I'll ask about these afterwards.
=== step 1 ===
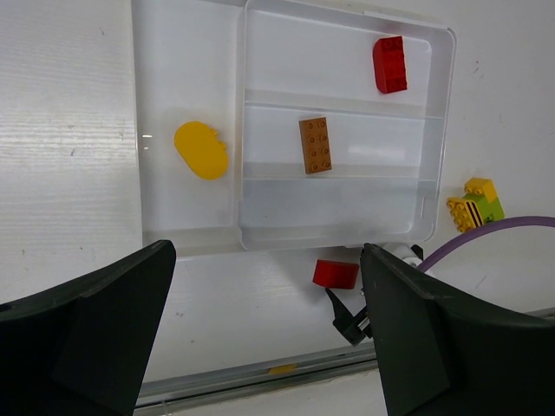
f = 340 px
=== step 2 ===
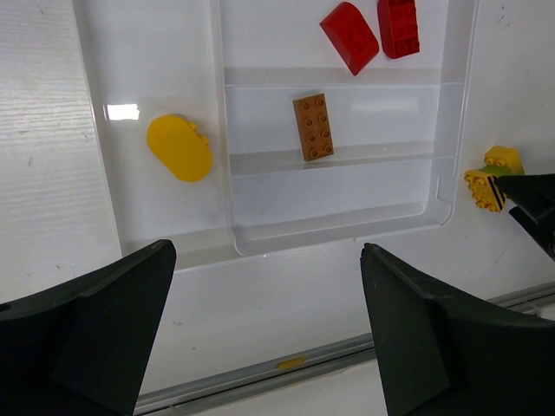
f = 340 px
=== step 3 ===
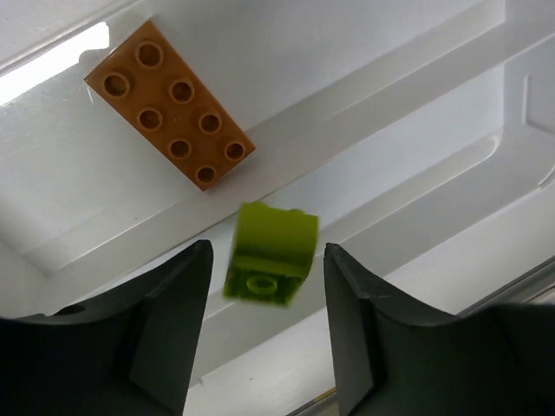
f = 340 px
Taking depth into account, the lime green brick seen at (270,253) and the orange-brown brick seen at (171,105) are 6.9 cm apart.
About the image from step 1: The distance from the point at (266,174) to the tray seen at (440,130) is 23.2 cm.
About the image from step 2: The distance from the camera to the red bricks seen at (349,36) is 32.6 cm.
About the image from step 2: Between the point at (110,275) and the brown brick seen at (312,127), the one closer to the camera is the point at (110,275).
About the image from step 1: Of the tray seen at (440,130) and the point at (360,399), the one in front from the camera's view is the tray seen at (440,130).
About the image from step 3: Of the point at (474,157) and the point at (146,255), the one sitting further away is the point at (474,157).
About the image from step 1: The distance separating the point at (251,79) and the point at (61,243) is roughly 26.5 cm.
